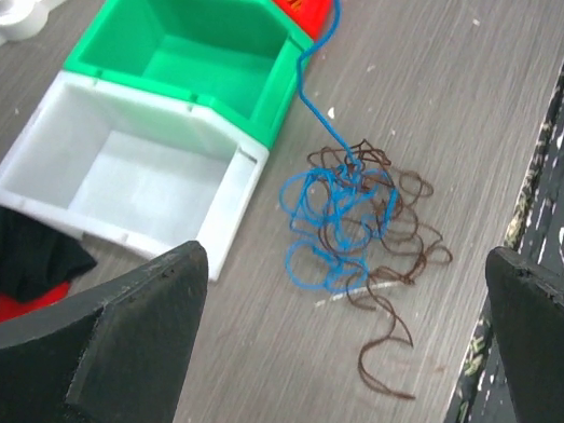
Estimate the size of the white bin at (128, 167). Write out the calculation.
Real size ≈ 18.4 cm
Edge pixels: (27, 125), (242, 215)
Apparent size = √((242 − 27)² + (215 − 125)²) = 233 px
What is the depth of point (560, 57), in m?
0.465
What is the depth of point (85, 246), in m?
0.412
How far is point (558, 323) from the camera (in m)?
0.097
